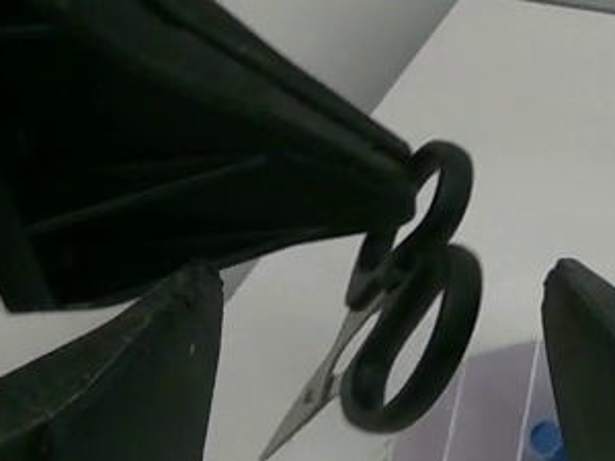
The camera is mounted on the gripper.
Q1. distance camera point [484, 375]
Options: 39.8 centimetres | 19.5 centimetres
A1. 39.8 centimetres

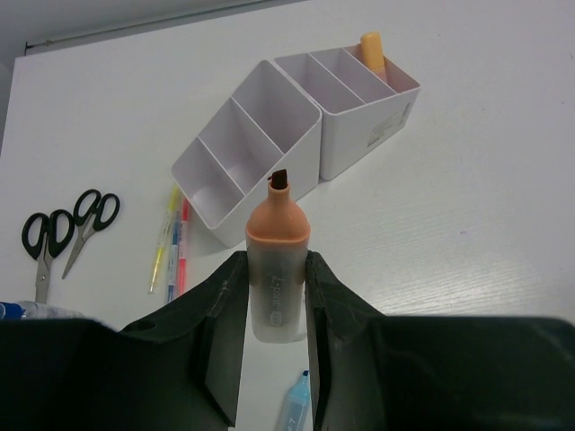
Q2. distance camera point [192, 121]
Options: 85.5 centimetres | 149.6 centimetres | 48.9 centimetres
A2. 48.9 centimetres

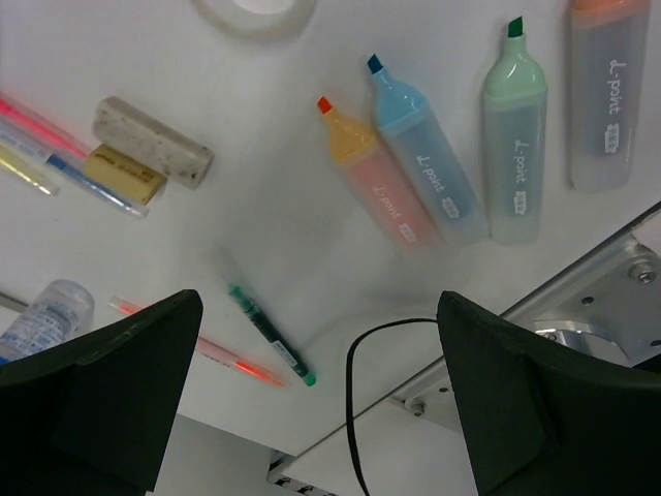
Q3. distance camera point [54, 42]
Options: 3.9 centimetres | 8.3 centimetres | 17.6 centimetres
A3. 17.6 centimetres

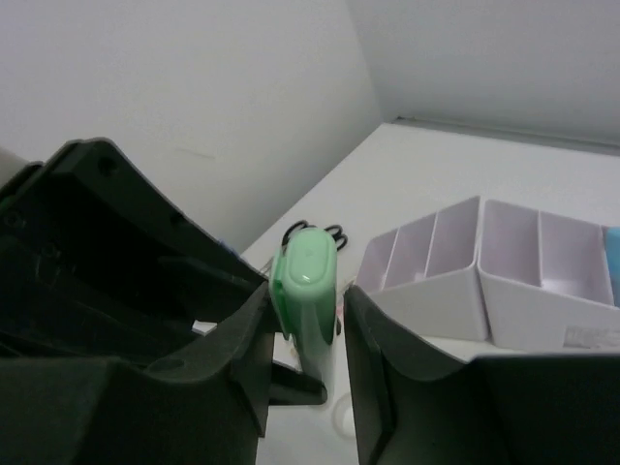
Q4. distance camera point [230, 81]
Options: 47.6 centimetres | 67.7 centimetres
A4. 67.7 centimetres

